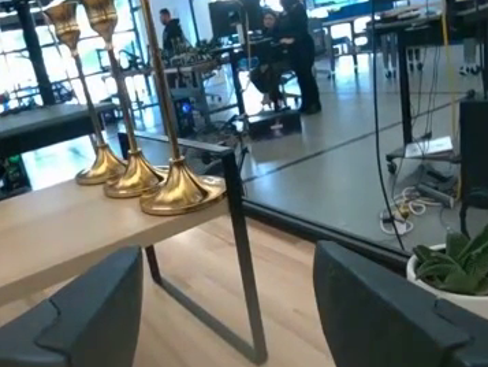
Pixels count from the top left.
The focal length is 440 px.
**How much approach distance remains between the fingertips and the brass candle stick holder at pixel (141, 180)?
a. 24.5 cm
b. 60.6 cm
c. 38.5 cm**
a.

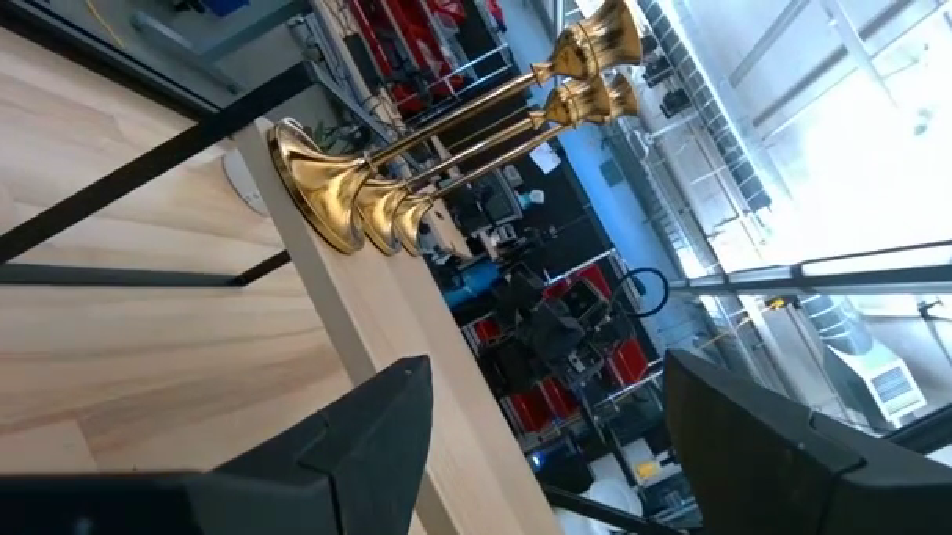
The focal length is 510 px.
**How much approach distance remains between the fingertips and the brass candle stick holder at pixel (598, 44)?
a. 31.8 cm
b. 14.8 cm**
b.

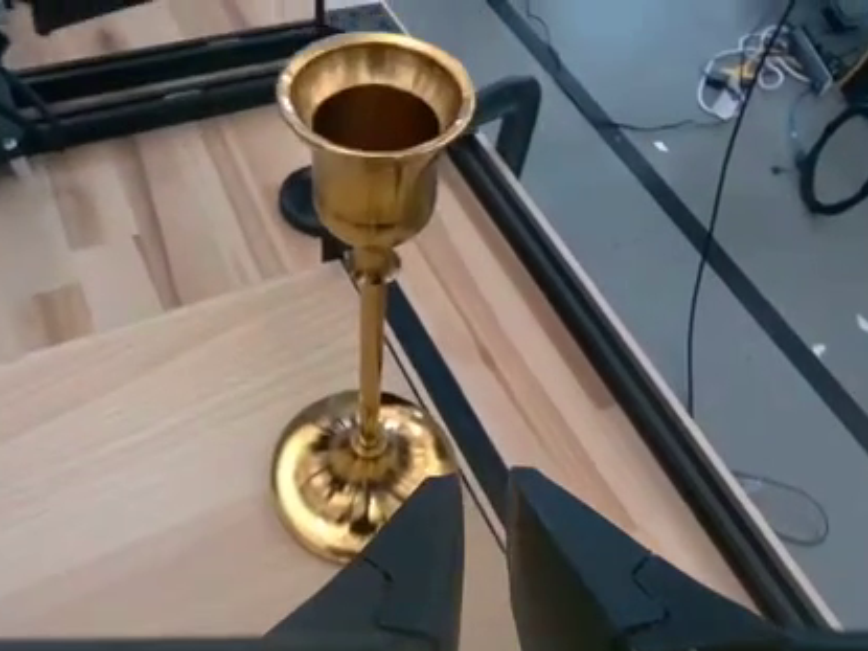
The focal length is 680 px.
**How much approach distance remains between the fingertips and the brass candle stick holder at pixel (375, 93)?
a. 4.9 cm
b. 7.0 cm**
a.

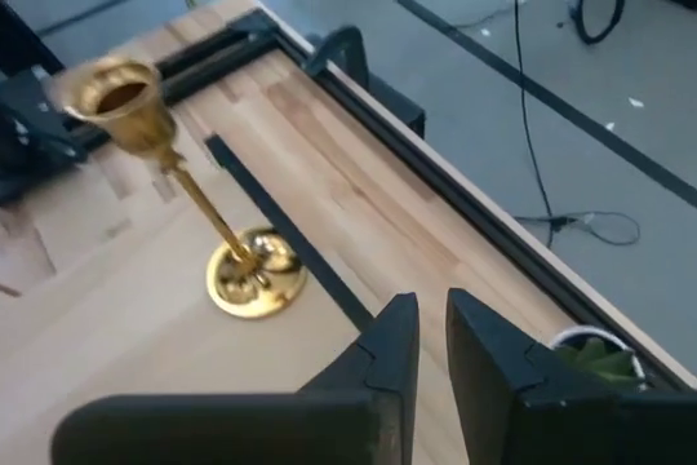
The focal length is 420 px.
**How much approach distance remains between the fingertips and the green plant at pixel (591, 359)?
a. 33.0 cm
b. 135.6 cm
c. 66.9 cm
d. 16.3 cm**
d.

